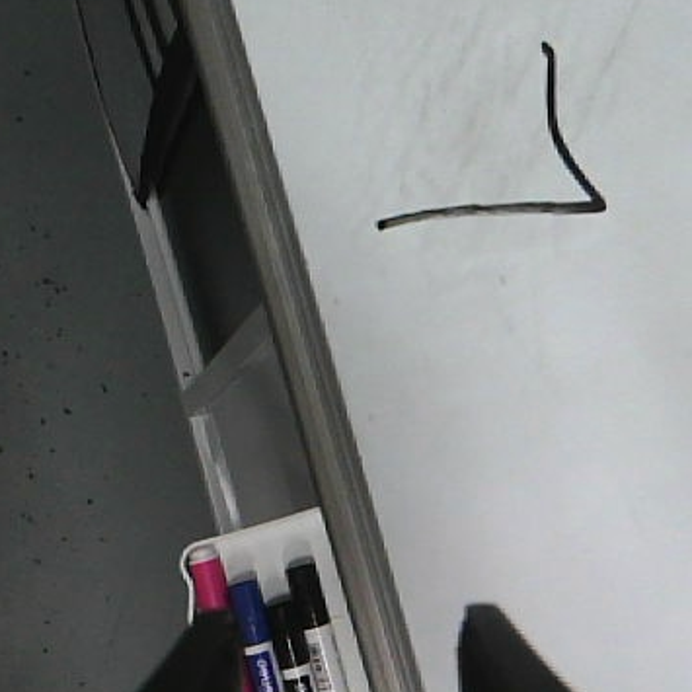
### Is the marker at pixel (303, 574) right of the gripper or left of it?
From what I can see, left.

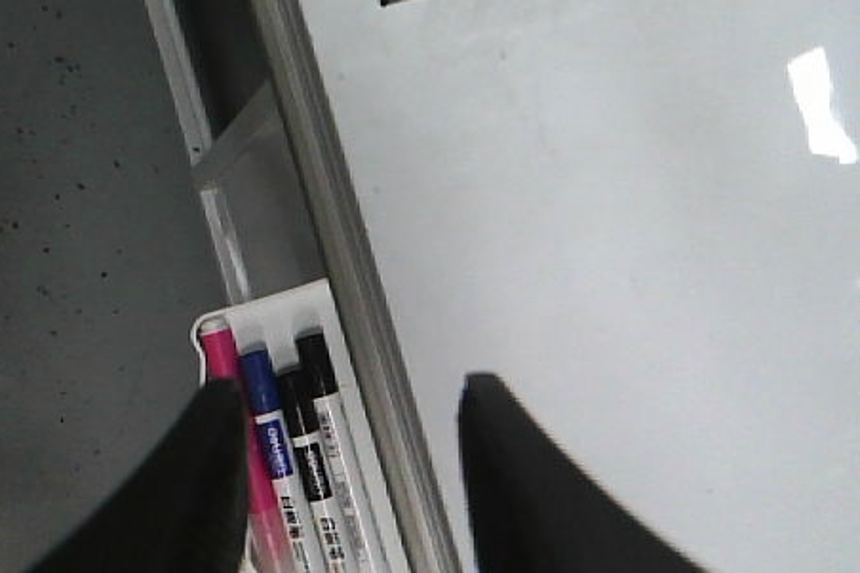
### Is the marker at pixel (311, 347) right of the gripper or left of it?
From what I can see, left.

